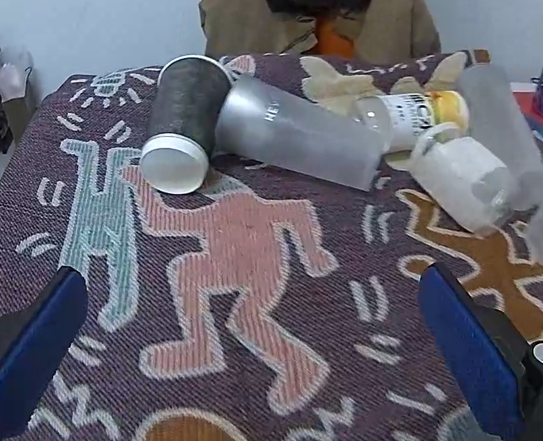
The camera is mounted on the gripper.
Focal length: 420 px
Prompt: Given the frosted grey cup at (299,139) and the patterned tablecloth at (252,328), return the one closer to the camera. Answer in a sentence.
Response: When the frosted grey cup at (299,139) and the patterned tablecloth at (252,328) are compared by distance to the camera, the closer is the patterned tablecloth.

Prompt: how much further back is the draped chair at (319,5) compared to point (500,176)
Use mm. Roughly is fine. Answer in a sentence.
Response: The additional distance from the camera to the draped chair at (319,5), beyond point (500,176), is 578 millimeters.

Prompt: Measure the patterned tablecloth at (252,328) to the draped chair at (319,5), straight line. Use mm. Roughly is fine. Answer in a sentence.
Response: The draped chair at (319,5) lies at a distance from the patterned tablecloth at (252,328) of about 867 millimeters.

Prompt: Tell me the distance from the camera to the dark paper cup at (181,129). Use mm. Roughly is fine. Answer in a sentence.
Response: The dark paper cup at (181,129) has a depth from the camera of 357 millimeters.

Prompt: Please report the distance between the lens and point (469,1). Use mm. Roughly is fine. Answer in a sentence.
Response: From the lens, point (469,1) is about 1300 millimeters away.

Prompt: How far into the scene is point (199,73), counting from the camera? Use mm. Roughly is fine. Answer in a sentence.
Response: The depth of point (199,73) is 402 millimeters.

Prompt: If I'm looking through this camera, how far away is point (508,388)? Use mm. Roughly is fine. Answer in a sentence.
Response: The distance from the camera to point (508,388) is 70 millimeters.

